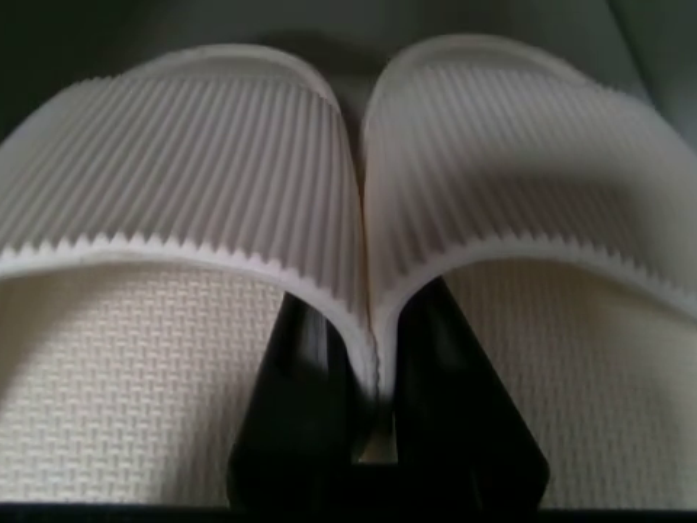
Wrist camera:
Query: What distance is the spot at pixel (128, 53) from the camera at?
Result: 21.4 cm
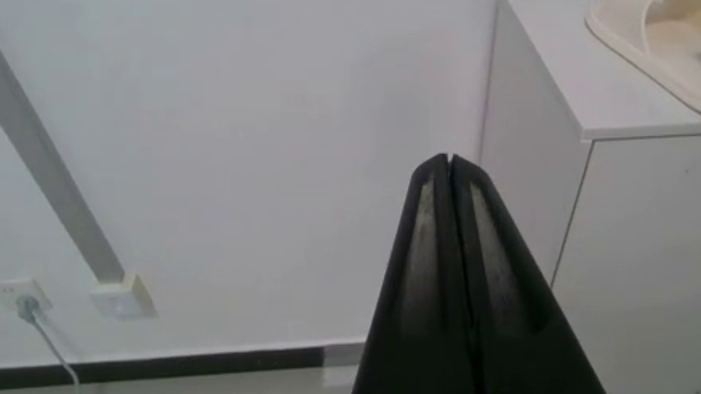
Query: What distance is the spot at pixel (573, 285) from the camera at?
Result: 39.1 cm
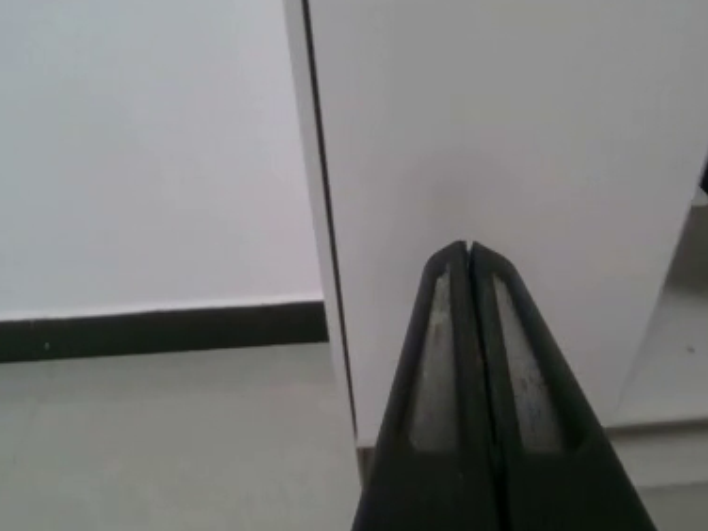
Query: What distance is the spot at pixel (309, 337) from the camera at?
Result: 72.4 cm
